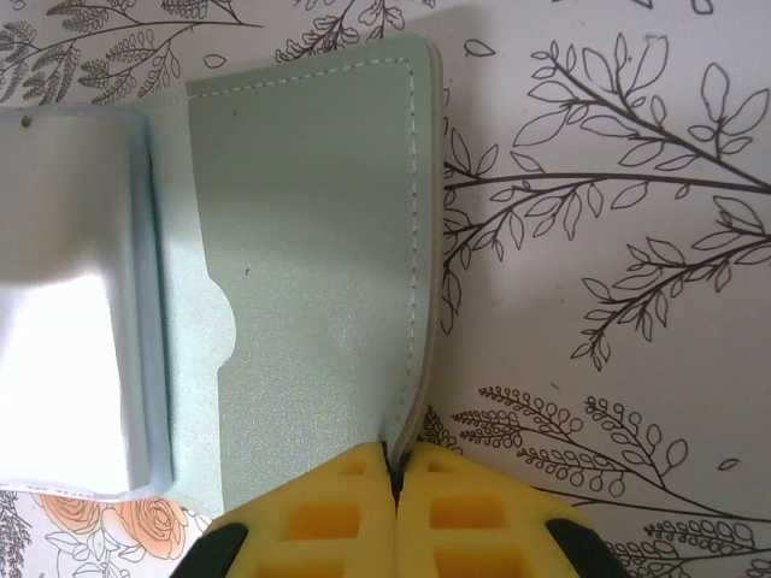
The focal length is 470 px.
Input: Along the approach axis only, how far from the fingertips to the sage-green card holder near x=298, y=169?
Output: 2.4 cm
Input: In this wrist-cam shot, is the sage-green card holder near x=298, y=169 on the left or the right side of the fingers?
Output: left
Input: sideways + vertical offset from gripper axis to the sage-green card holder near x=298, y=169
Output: 1.9 cm left and 5.4 cm up
